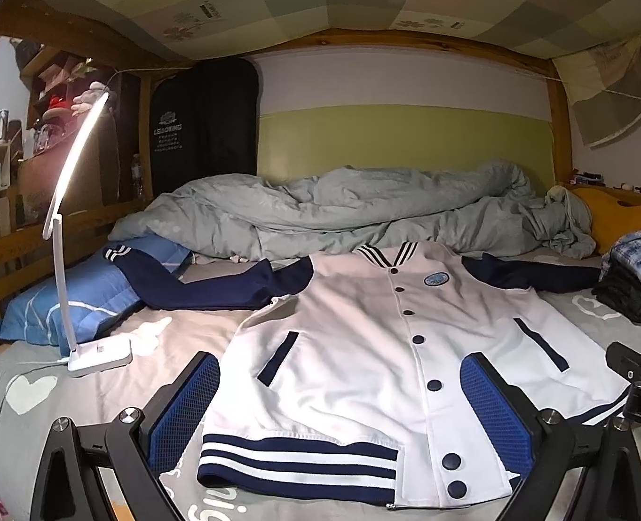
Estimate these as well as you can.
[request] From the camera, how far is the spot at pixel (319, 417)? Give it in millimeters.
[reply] 271mm
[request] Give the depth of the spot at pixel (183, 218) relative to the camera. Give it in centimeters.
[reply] 86.6cm
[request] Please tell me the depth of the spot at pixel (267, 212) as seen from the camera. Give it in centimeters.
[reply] 84.3cm
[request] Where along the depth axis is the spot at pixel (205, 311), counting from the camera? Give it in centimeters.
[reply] 56.5cm
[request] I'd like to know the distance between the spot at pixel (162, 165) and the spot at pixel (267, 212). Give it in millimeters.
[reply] 682mm
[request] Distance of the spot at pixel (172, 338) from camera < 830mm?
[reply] yes
